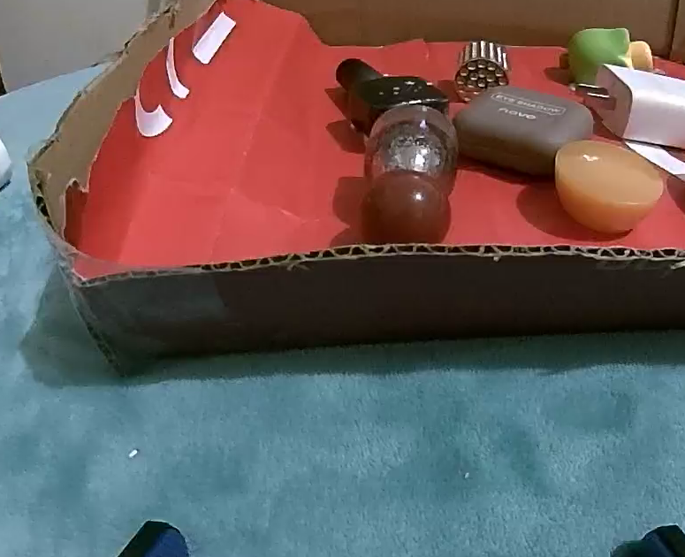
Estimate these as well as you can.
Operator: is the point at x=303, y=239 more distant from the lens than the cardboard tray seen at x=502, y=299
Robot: Yes.
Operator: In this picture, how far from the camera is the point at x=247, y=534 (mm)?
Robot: 106 millimetres.
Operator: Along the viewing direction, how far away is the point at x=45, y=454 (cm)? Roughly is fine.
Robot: Estimated at 13 centimetres.
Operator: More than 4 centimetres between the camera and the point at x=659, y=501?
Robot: Yes.
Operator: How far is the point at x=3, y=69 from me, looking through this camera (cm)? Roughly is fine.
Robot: Estimated at 126 centimetres.
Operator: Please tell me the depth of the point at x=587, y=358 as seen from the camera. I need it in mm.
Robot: That's 133 millimetres.
